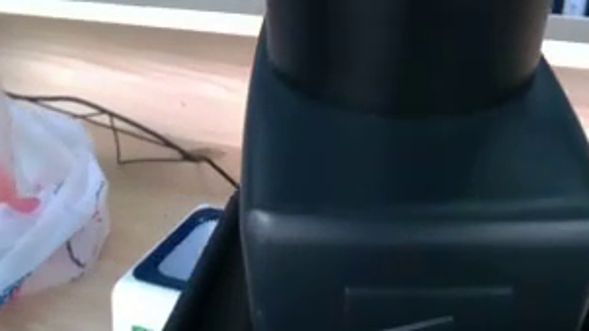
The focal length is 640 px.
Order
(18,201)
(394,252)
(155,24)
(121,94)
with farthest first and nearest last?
(121,94) → (155,24) → (18,201) → (394,252)

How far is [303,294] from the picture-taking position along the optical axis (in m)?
0.062

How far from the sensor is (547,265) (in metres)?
0.058

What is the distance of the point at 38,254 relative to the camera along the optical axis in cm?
43.5

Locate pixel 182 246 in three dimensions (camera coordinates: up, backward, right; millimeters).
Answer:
(-54, -421, -74)

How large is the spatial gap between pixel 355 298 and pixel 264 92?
1.02 inches

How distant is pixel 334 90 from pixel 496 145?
0.017 meters

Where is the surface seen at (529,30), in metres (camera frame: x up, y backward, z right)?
(0.014, -0.065, 0.024)

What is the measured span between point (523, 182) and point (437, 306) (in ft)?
0.048

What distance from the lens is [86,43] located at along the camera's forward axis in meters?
0.795

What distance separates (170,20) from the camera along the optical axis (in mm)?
615

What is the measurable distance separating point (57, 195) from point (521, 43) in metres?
0.441

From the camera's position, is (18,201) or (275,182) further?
(18,201)

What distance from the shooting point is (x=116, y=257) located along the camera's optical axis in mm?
521

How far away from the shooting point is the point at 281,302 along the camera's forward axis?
0.205 ft

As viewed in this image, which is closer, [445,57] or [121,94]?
[445,57]

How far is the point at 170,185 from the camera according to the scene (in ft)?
2.139

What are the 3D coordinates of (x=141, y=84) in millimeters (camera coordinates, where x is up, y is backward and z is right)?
(94, -780, -181)

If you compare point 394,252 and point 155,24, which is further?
point 155,24

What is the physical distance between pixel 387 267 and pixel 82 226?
451mm

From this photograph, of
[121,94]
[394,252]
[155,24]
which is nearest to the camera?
[394,252]

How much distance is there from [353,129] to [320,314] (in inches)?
0.76

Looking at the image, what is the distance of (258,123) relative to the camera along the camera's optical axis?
7.0 centimetres
